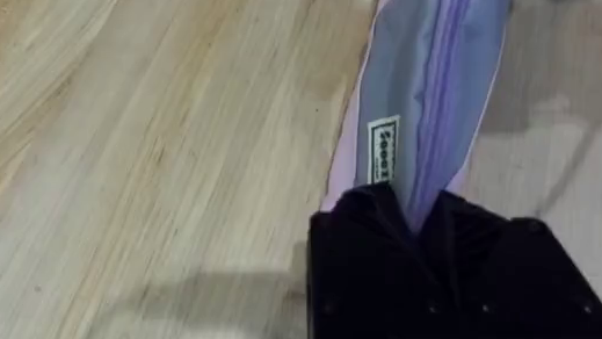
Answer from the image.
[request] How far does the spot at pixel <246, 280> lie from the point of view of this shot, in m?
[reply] 0.247 metres
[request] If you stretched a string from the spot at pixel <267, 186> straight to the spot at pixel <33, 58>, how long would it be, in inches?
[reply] 7.5 inches
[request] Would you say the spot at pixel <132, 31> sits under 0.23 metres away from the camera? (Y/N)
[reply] N
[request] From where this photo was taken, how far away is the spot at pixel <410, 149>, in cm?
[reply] 17.9 centimetres
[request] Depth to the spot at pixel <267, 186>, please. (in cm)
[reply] 26.5 centimetres
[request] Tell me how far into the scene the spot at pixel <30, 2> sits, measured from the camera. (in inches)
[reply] 12.1 inches
